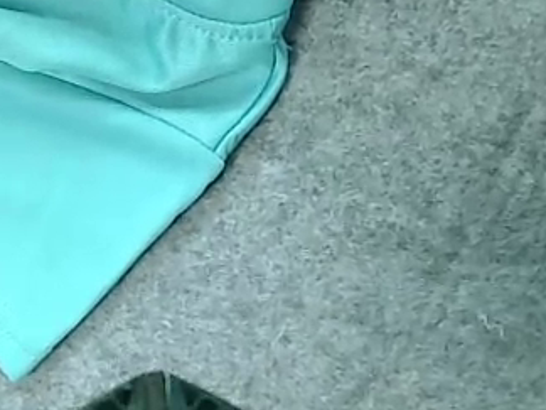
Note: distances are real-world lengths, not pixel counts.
point (x=511, y=387) distance from point (x=275, y=129)	11 cm
point (x=511, y=387) depth from viewpoint	23 cm
camera-to-point (x=275, y=129) distance	24 cm
